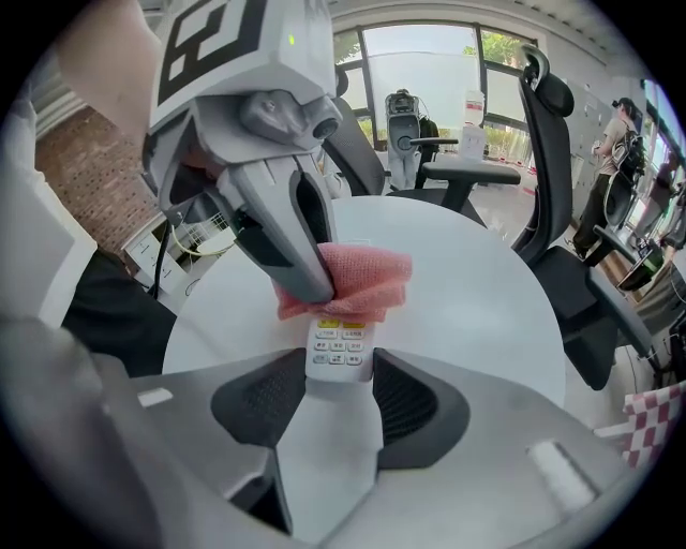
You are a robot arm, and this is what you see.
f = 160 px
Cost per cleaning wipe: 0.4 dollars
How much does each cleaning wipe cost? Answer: 0.4 dollars
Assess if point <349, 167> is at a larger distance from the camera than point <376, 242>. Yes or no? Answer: Yes.
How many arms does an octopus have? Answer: Eight
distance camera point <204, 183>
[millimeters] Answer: ~76 mm.
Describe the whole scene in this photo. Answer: A fisheye view shows two grey grippers working over a round white table, one with a pink cloth and the other with a small white object with buttons. Black office chairs stand around the table in a bright room with large windows. A few people are in the background, and a brick-patterned surface is visible on the left.
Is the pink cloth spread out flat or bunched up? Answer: The pink cloth is bunched up.
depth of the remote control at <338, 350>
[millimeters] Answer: ~97 mm.
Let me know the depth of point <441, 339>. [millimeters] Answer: ~121 mm.
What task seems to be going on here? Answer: Wiping a remote control with a cloth
